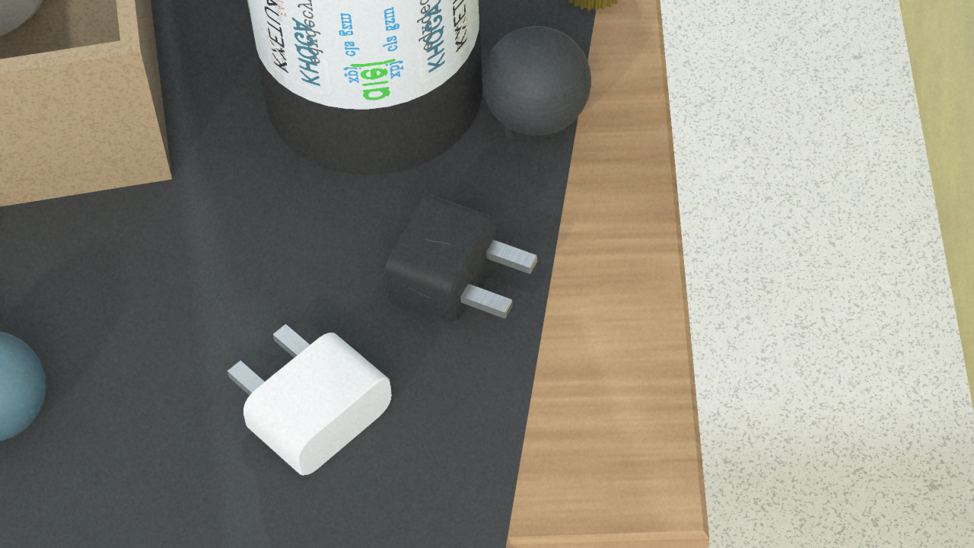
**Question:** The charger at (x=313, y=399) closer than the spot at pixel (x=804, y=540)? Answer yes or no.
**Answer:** yes

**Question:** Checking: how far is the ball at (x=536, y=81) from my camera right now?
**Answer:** 79.9 centimeters

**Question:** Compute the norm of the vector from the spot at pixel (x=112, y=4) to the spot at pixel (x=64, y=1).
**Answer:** 2.1 centimeters

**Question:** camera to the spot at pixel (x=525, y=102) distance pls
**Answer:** 80.2 centimeters

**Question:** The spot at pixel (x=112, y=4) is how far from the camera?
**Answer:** 87.7 centimeters

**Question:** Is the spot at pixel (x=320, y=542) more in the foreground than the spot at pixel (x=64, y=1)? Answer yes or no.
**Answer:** yes

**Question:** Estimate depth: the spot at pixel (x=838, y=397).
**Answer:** 156.2 centimeters

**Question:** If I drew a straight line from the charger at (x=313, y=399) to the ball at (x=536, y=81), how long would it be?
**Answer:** 15.5 centimeters

